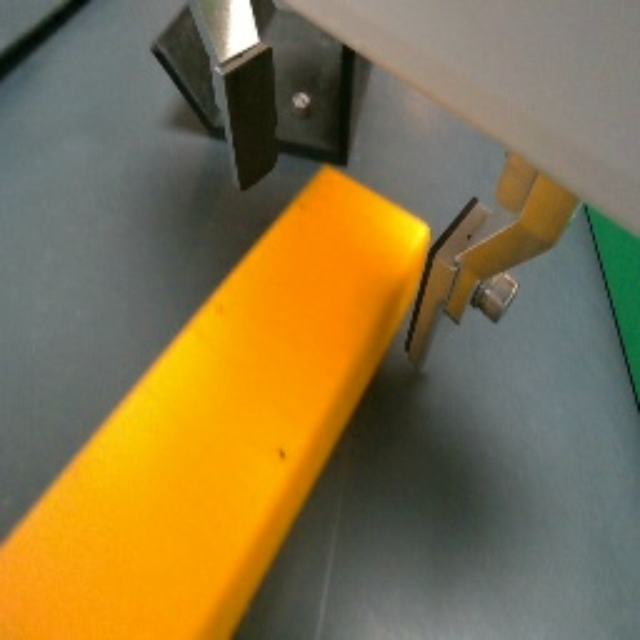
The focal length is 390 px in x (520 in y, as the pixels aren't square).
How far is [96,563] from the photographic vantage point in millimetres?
89

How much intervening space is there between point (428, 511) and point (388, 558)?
0.018 m

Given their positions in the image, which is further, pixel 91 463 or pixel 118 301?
pixel 118 301

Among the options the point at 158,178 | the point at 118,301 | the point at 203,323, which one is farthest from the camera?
the point at 158,178

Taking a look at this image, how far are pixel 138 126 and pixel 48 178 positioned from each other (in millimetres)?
52

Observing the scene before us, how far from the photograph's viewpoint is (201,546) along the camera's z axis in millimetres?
91

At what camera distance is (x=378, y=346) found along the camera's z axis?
0.432 feet

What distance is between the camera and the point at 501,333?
0.161 meters

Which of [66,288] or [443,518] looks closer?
[443,518]

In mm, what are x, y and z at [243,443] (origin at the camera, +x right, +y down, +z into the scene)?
(-18, 25, 103)

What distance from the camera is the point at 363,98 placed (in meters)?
0.242

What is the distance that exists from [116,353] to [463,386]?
0.136 m

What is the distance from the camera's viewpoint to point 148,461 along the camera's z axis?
0.329 feet

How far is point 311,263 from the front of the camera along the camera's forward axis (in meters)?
0.134

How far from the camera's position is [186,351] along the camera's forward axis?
116 mm

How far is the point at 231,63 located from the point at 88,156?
12.0cm

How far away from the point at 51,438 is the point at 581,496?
184mm

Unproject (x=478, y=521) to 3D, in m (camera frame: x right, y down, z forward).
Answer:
(0.054, 0.049, 0.126)

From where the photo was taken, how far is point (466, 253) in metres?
0.101

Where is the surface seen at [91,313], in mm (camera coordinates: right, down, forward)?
(-93, -2, 162)

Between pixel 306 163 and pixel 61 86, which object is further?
pixel 61 86

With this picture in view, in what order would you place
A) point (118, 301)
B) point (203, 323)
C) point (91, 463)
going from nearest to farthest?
point (91, 463) < point (203, 323) < point (118, 301)

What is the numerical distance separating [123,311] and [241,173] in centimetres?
6.6
